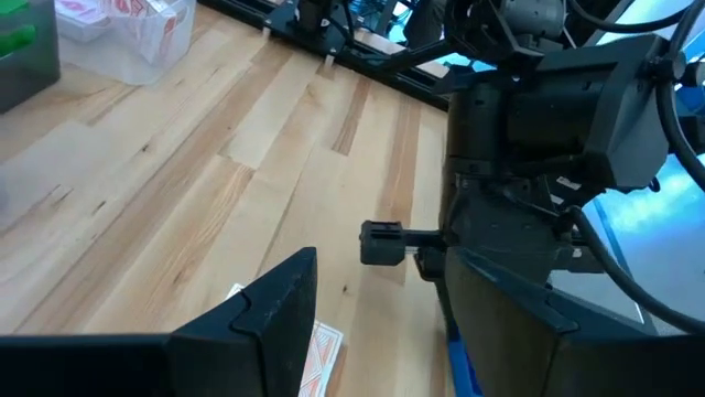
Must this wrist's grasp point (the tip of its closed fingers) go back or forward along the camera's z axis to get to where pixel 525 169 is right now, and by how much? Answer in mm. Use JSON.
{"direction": "forward", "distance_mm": 113}

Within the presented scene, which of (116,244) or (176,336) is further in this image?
(116,244)

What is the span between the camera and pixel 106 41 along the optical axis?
0.355 metres

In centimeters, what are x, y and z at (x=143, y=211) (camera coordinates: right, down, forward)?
(-17.9, 0.8, 30.0)

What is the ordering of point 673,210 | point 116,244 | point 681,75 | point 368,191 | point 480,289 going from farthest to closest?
1. point 673,210
2. point 368,191
3. point 116,244
4. point 681,75
5. point 480,289

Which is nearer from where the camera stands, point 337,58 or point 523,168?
point 523,168

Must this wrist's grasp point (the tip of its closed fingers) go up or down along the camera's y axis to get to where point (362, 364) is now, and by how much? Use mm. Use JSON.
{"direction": "down", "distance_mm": 109}

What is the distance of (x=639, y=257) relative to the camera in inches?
82.89

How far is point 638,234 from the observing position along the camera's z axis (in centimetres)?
227.3

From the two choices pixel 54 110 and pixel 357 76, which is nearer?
pixel 54 110

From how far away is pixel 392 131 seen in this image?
513mm

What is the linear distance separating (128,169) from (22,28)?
0.137 m

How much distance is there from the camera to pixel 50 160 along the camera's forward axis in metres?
0.299

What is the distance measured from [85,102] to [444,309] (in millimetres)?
396

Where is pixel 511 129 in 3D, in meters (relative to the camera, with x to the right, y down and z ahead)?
(0.097, -0.045, 0.220)

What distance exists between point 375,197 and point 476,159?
0.181m

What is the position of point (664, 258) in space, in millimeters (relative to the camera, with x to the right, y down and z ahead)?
(1927, 351, 2192)

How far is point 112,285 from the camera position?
25.5 cm

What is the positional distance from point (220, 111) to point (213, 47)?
0.455 ft

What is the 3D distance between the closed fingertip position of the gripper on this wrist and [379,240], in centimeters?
16.0

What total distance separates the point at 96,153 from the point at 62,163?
26 millimetres

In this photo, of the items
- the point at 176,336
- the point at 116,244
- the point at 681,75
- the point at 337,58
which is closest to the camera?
the point at 176,336

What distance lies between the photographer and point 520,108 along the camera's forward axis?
213mm

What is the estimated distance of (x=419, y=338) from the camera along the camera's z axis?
0.314 metres

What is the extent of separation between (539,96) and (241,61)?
0.416 metres

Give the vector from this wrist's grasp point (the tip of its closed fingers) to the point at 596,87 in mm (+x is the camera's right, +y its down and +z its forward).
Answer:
(114, -78, 72)

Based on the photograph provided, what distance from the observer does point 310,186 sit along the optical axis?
1.267ft
